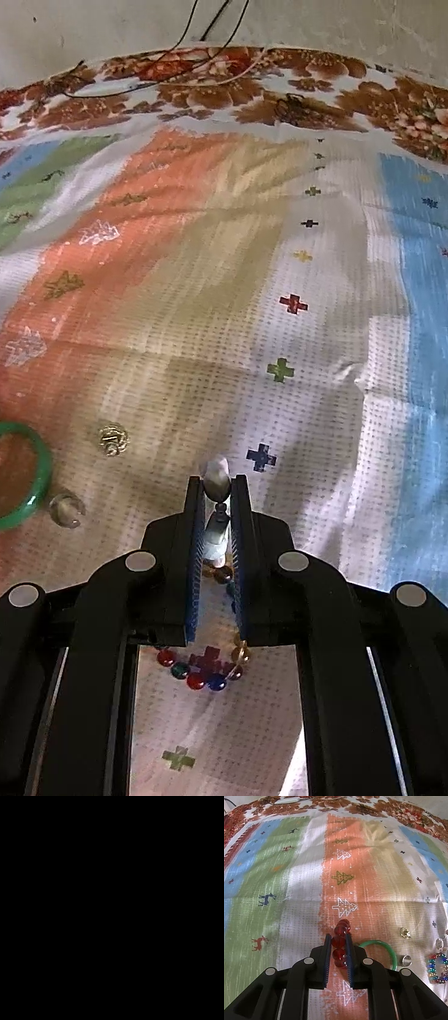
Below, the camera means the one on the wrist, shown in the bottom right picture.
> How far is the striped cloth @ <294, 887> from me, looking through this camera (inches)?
Roughly 8.7 in from the viewpoint.
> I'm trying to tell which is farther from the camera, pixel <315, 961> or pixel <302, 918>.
The more distant is pixel <302, 918>.
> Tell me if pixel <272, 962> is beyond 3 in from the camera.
yes
